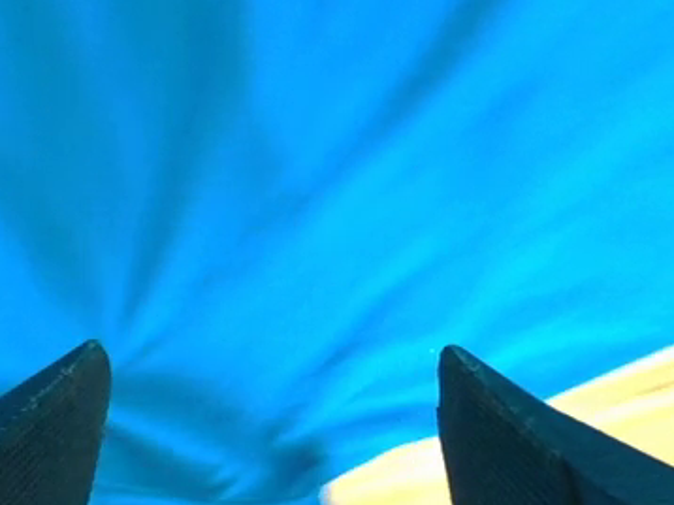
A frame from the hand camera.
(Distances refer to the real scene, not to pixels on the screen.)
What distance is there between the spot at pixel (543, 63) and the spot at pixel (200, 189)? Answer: 9.7 centimetres
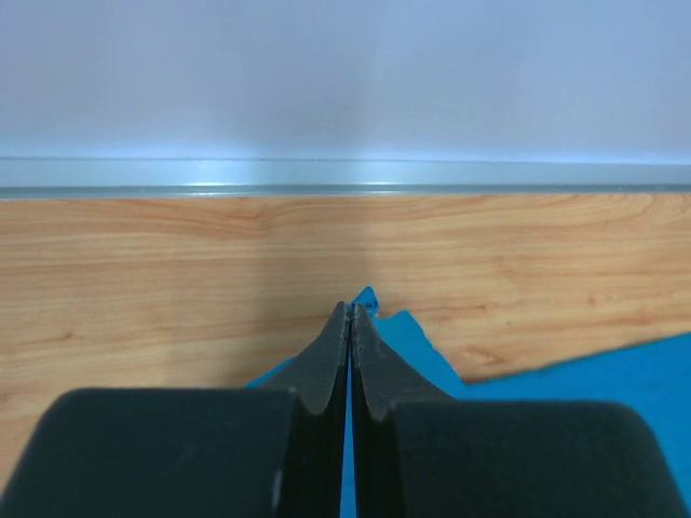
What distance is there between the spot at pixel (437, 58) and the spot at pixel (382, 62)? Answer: 3.6 centimetres
